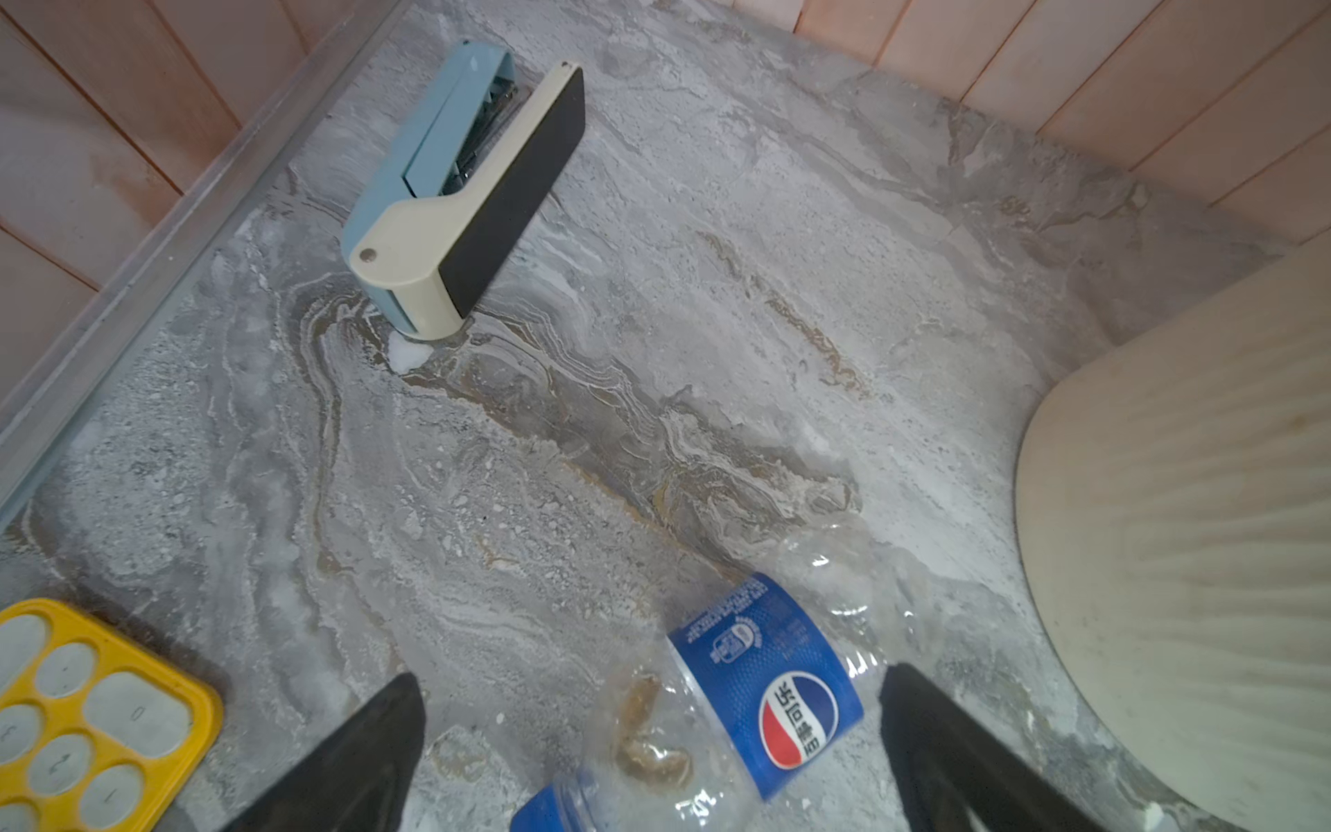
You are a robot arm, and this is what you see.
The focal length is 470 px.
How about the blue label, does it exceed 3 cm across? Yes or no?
yes
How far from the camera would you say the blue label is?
15.0 cm from the camera.
